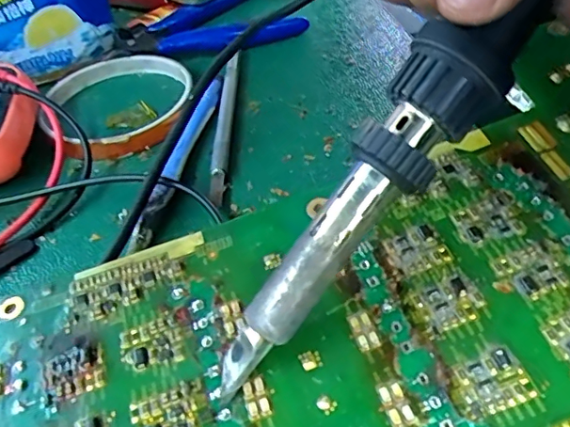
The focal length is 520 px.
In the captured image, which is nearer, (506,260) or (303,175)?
(506,260)

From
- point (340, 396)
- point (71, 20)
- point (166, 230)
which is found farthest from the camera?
point (71, 20)

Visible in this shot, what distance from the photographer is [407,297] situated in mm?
128

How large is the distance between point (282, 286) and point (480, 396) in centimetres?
4.8

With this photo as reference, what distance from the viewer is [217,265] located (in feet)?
0.467

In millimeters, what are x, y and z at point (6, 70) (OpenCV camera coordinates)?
(-140, -72, 263)

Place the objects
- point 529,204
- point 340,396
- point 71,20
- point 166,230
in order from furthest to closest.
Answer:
1. point 71,20
2. point 166,230
3. point 529,204
4. point 340,396

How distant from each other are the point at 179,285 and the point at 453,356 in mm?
71

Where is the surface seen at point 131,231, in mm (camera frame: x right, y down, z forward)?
(-61, 7, 209)

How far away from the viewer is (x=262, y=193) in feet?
0.767

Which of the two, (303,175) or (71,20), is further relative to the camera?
(71,20)

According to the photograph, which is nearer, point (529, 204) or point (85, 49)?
point (529, 204)

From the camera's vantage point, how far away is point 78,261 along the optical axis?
0.716ft

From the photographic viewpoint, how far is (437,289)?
12.8 cm

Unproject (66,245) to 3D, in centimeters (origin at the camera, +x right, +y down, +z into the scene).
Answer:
(-9.4, 1.3, 22.4)

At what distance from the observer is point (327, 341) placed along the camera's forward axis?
0.124 meters

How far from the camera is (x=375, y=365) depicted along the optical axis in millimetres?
119

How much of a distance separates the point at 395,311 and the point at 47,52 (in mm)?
266

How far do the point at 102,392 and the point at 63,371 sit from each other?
0.013 metres

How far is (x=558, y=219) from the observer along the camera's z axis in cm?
13.5

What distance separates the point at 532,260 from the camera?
0.129m

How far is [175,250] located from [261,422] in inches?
2.16
